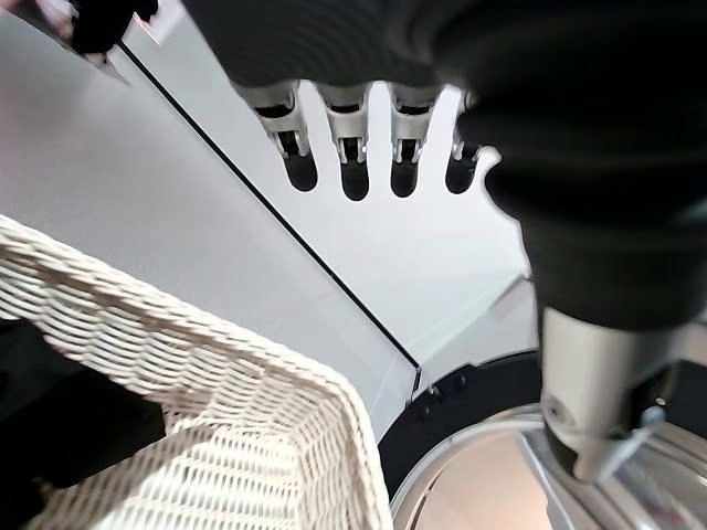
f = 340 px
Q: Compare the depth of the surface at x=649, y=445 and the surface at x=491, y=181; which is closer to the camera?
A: surface at x=491, y=181
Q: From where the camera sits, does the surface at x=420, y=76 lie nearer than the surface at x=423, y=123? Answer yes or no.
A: yes
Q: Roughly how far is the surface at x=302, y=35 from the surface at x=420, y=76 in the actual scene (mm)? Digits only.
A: 24
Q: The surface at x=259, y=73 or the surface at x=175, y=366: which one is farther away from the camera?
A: surface at x=175, y=366
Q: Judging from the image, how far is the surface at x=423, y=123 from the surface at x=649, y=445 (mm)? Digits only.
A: 228
